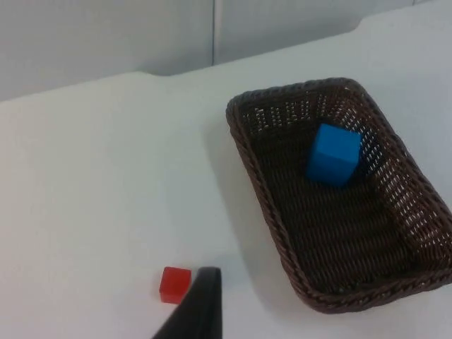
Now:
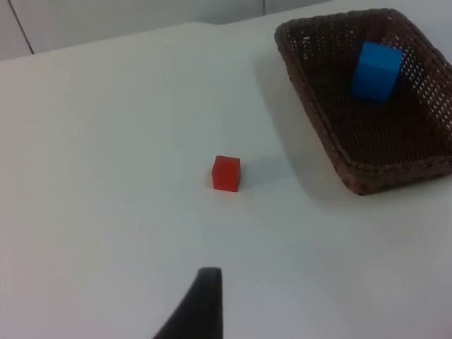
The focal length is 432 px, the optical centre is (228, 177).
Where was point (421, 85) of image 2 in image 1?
[380, 169]
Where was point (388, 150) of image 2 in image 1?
[346, 248]
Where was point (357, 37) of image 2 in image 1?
[313, 107]
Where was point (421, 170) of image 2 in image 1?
[383, 298]
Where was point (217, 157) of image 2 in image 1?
[166, 268]
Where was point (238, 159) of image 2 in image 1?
[189, 271]
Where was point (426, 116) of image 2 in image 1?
[384, 205]
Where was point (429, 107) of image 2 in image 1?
[387, 196]
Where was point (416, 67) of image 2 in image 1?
[374, 149]
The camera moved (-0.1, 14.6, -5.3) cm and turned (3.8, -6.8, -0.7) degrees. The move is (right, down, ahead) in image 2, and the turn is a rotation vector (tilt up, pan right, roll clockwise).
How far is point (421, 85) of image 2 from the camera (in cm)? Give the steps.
Same point in image 1: (380, 169)
Lens distortion: small
Without the rotation = (380, 169) rotated by (-3.8, 6.8, 0.7) degrees = (441, 200)
Shift in y = 200 - 85 = 115 px
Pixels from centre = 200 - 177 = 23 px
Depth = (focal length × move down - pixels from centre × move ahead) / shift = (432 × 14.6 - 23 × (-5.3)) / 115 = (6307.2 - (-121.9)) / 115 = 6429.1 / 115 = 55.9 cm
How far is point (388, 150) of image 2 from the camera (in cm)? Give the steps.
Same point in image 1: (346, 248)
Lens distortion: small
Without the rotation = (346, 248) rotated by (-3.8, 6.8, 0.7) degrees = (404, 283)
Shift in y = 283 - 150 = 133 px
Pixels from centre = 283 - 177 = 106 px
Depth = (focal length × move down - pixels from centre × move ahead) / shift = (432 × 14.6 - 106 × (-5.3)) / 133 = (6307.2 - (-561.8)) / 133 = 6869 / 133 = 51.6 cm
